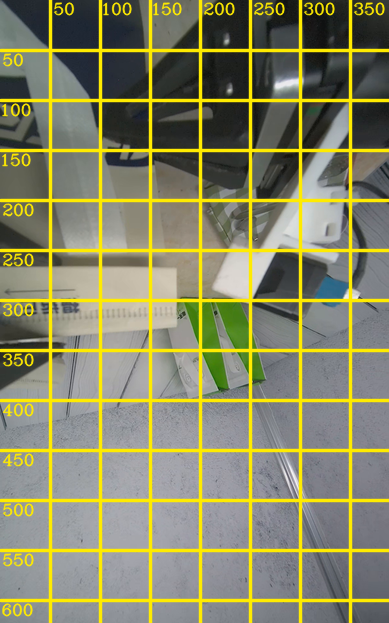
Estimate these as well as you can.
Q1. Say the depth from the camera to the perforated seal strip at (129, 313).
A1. approx. 9.2 centimeters

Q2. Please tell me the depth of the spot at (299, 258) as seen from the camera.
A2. approx. 10.3 centimeters

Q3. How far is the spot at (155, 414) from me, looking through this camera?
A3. approx. 62.1 centimeters

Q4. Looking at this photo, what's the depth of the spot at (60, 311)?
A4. approx. 8.7 centimeters

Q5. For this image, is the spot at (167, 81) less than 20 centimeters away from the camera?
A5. yep

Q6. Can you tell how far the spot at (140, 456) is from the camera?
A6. approx. 56.0 centimeters

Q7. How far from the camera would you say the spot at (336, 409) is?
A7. approx. 54.3 centimeters

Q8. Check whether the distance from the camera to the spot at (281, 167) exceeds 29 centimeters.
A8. nope

